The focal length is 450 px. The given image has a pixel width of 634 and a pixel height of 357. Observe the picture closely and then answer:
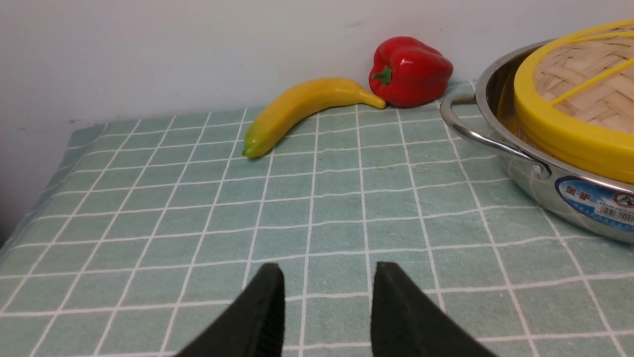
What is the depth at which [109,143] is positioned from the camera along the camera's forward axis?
0.49m

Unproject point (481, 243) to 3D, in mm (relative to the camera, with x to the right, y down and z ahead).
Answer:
(112, 41, 310)

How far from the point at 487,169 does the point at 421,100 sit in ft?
0.41

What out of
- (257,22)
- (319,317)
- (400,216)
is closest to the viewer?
(319,317)

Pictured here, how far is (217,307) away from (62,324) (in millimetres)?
105

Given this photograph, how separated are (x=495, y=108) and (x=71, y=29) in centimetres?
42.1

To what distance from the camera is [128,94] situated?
51.2 cm

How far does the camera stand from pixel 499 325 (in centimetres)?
25.8

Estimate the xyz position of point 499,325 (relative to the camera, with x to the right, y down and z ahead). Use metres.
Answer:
(0.103, 0.081, 0.258)

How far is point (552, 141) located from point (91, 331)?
0.32 metres

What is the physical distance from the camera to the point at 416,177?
37.9 cm

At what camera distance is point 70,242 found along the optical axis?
1.197ft

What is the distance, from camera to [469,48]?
491 millimetres

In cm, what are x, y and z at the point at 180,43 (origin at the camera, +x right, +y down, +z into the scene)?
(-14.7, -14.9, 47.6)

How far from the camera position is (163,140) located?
19.01 inches

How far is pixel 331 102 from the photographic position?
1.594 ft

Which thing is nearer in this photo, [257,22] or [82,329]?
[82,329]

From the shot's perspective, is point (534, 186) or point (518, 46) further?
point (518, 46)

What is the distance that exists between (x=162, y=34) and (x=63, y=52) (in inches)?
4.32

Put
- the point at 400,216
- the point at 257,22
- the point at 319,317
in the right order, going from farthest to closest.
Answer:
the point at 257,22 > the point at 400,216 > the point at 319,317

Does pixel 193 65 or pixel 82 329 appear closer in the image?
pixel 82 329

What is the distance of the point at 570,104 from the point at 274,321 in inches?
11.15

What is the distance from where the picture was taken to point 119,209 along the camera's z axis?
15.48 inches
